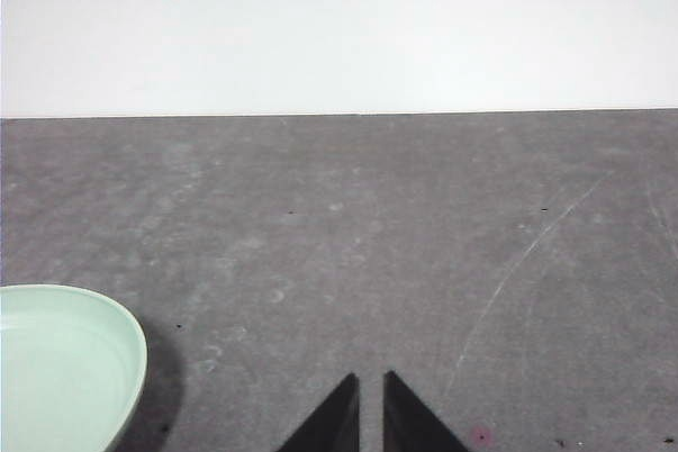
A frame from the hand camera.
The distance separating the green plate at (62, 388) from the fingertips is 0.240 metres.
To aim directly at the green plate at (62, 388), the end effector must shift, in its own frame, down.
